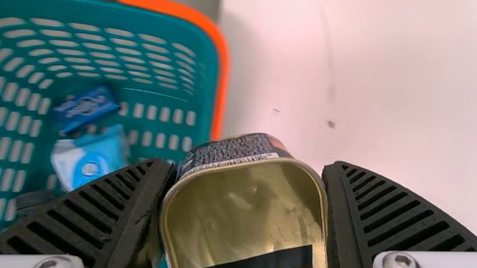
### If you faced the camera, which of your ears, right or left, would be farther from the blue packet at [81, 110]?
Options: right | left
left

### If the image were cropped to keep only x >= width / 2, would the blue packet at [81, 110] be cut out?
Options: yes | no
yes

